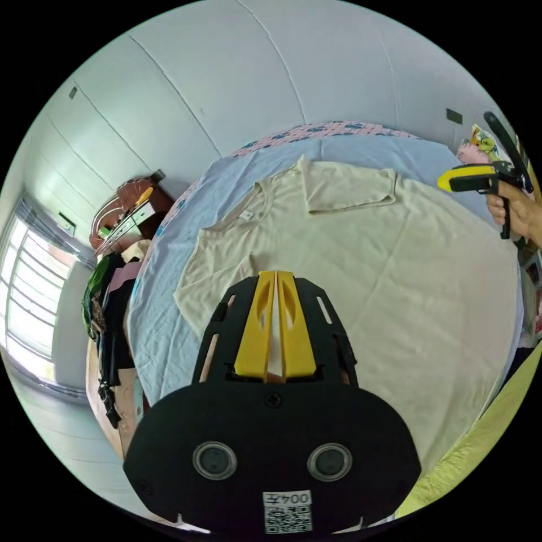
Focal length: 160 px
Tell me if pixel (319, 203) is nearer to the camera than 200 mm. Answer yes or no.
No.
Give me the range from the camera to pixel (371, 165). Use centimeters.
It's about 38 cm away.
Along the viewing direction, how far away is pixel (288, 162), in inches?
Around 21 in.
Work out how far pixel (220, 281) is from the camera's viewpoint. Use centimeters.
Its depth is about 38 cm.
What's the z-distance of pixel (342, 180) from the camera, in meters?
The camera is 0.38 m from pixel (342, 180).
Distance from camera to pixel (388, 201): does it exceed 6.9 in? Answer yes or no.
Yes.
